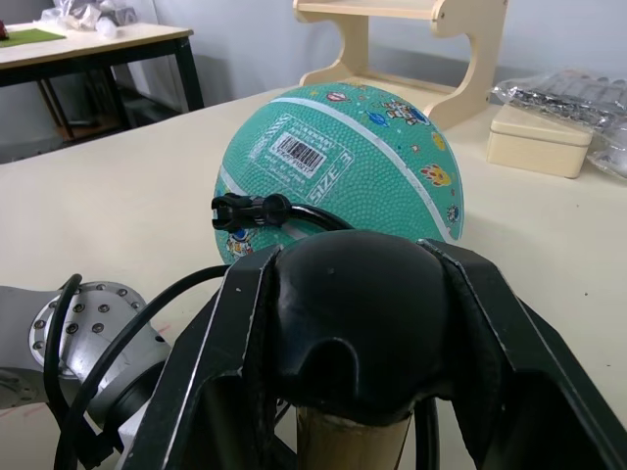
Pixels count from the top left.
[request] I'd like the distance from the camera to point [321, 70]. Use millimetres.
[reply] 779
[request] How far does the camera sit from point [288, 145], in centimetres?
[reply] 22.6
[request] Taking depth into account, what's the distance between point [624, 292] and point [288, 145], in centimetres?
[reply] 30.4
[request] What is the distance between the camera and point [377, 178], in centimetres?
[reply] 21.7
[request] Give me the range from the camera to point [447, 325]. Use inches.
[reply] 2.6
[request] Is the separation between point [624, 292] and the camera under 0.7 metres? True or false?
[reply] True
